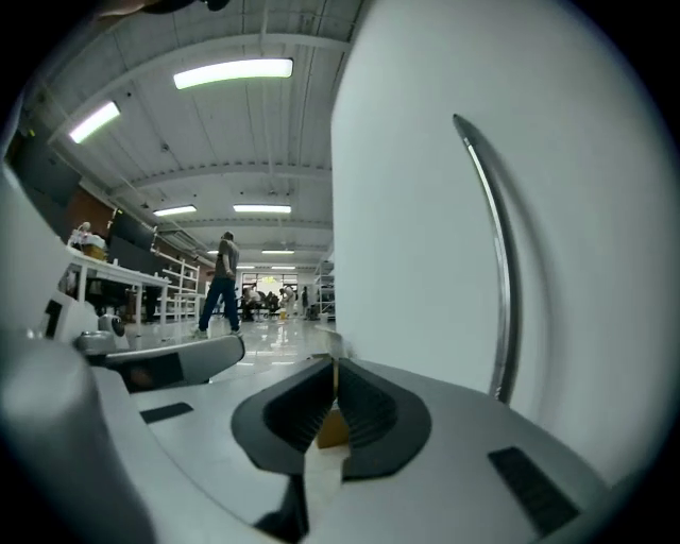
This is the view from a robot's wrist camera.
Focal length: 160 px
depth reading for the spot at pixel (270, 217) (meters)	4.27
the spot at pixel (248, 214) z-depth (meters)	3.97
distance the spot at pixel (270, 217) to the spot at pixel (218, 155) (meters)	2.28
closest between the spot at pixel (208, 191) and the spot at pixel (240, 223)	spot at pixel (208, 191)
